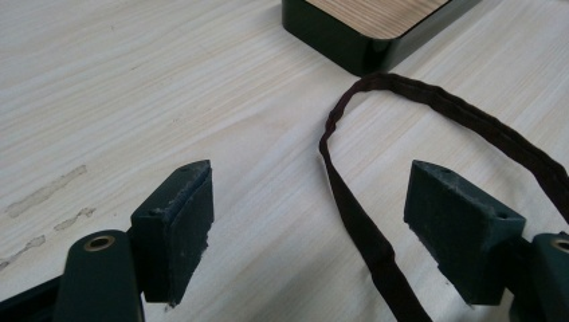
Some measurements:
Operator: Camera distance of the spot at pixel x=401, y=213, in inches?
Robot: ~5.8 inches.
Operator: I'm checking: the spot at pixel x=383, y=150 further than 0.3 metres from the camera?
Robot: No.
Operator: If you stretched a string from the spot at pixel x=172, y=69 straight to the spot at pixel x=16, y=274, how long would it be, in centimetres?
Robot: ~13.8 centimetres.
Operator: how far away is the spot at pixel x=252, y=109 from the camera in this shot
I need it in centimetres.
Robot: ~18.0 centimetres.
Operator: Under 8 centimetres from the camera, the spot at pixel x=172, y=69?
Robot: No.
